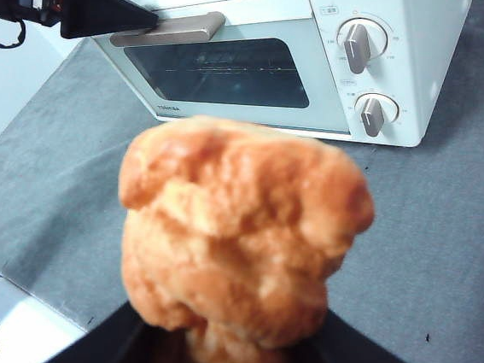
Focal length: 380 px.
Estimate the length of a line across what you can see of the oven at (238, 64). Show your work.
True size ≈ 38.2 cm
Opposite edges: (113, 64), (448, 64)
Size in pixels = 448 − 113 = 335 px
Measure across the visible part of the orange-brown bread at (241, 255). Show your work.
True size ≈ 4.6 cm
Opposite edges: (122, 255), (345, 255)
Size in pixels = 345 − 122 = 223 px
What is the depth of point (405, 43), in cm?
27.5
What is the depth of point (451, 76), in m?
0.420
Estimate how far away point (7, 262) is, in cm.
57.6
